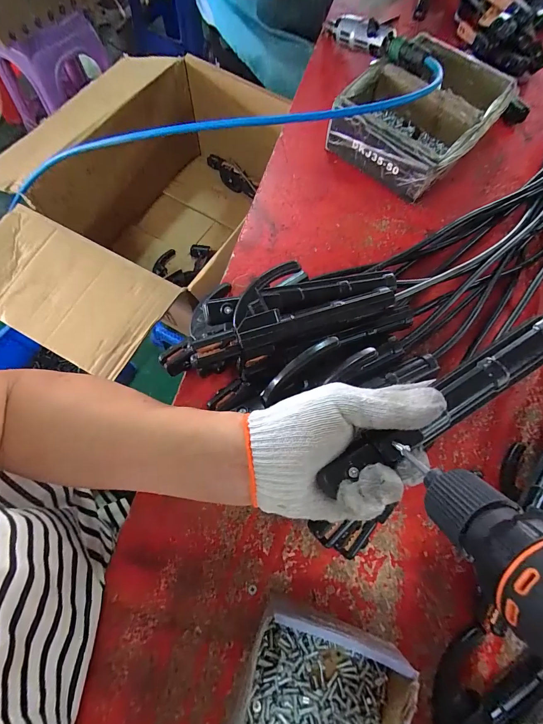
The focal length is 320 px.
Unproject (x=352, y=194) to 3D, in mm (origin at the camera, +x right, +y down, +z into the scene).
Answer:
(121, -249, 481)

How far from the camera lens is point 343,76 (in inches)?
23.19

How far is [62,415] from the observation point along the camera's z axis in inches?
10.11

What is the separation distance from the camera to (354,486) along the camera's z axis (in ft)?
0.677

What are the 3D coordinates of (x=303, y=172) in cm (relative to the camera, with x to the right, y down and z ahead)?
(4.9, -29.1, 49.7)

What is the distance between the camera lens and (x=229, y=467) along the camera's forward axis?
0.750ft

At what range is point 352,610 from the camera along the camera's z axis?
302mm

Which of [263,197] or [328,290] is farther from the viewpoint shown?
[263,197]

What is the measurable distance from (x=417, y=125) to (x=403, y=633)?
0.672 metres

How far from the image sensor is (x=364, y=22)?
0.531 metres

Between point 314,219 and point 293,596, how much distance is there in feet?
1.490

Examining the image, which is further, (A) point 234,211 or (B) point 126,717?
(A) point 234,211

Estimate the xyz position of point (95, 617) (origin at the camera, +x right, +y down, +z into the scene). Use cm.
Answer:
(-15.6, 22.5, 28.6)

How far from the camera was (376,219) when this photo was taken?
0.467m

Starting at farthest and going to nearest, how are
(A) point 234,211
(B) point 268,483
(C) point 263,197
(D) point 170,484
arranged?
(A) point 234,211 → (C) point 263,197 → (D) point 170,484 → (B) point 268,483

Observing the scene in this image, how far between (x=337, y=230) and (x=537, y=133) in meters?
0.407

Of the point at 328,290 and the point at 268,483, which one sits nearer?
the point at 268,483

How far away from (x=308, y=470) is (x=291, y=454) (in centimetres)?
1.5

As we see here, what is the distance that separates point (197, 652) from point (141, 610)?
62mm

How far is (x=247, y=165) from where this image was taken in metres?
0.898

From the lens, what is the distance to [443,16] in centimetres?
75.4

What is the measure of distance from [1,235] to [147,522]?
52.1 centimetres

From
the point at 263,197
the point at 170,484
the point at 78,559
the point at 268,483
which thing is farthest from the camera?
the point at 263,197
